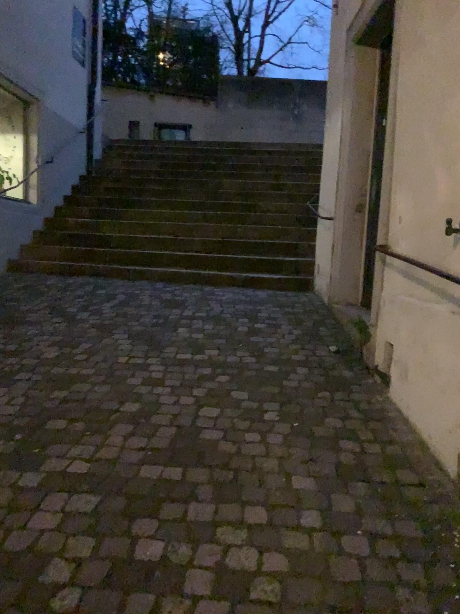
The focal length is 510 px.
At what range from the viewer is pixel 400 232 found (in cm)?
268

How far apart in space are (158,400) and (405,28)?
2.31 m

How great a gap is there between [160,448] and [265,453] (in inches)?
17.5

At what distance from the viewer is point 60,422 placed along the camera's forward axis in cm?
233

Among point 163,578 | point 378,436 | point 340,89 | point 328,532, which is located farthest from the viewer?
point 340,89

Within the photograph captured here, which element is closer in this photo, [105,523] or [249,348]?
[105,523]

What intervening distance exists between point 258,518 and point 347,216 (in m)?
2.92

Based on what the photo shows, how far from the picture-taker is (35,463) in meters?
2.00

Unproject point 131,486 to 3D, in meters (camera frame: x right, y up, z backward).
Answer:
(-0.36, -0.69, -1.87)

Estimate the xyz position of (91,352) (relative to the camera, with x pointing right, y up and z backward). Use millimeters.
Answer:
(-873, -331, -3213)

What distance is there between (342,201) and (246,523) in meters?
3.03

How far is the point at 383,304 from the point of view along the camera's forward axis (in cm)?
291

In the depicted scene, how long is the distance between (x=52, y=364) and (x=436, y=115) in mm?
2433

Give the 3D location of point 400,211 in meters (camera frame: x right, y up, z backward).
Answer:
(0.90, 0.47, -2.68)

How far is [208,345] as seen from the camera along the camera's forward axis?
3408mm

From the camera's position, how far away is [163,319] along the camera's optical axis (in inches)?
155

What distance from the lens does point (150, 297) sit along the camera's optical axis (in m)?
4.57

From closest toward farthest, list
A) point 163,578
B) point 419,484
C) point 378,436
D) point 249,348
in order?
point 163,578
point 419,484
point 378,436
point 249,348

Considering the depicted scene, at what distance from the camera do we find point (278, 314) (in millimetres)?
4141

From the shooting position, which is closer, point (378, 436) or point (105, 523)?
point (105, 523)

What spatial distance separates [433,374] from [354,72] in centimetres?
272

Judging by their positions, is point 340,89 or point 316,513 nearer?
point 316,513

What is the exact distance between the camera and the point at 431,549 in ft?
5.31
